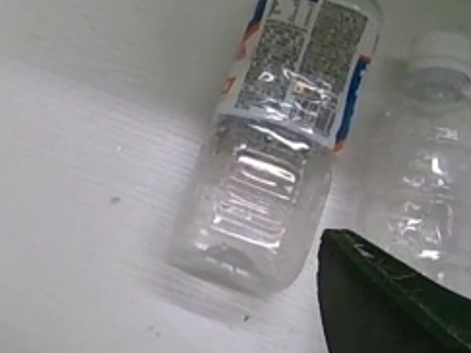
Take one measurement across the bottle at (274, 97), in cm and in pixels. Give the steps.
Physical size ≈ 6.1 cm
Edge pixels: (226, 82), (349, 122)
Size in the image = √((349 - 226)² + (122 - 82)²) = 129 px
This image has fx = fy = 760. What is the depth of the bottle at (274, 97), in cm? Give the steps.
Depth = focal length · physical size / size in the image = 760 · 6.1 / 129 = 35.9 cm
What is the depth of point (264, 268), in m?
0.35
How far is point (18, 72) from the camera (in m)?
0.43
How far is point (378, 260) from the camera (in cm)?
12.1
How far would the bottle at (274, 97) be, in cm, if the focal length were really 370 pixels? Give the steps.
Depth = focal length · physical size / size in the image = 370 · 6.1 / 129 = 17.5 cm
